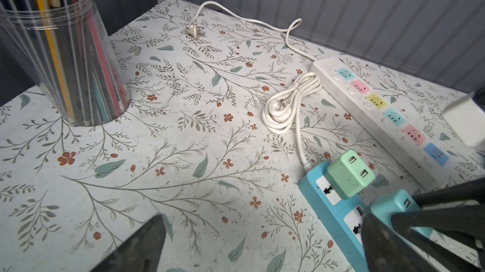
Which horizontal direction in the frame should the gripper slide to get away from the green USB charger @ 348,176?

left

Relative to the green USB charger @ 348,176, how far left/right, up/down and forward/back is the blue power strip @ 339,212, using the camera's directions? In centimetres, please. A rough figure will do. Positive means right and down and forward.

(-1, +4, +1)

